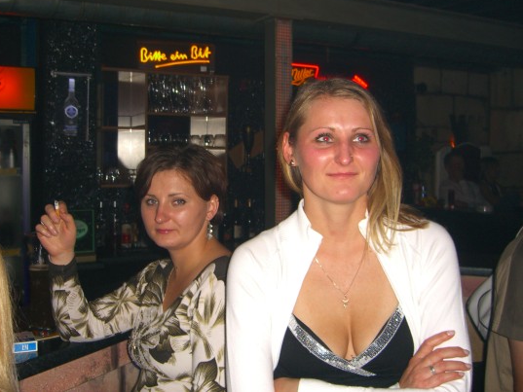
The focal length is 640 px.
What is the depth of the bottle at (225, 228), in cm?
408.0
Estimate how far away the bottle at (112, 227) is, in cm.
380.0
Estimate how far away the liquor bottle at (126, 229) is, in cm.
392.0
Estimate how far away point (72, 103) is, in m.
3.740
